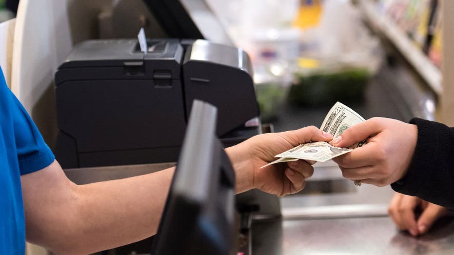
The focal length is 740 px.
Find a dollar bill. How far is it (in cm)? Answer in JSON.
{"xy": [325, 148], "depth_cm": 93.3}
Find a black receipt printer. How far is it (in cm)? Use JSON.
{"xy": [148, 98], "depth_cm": 113.7}
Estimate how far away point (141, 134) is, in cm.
115.3
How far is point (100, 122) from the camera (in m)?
1.14
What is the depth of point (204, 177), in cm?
66.0
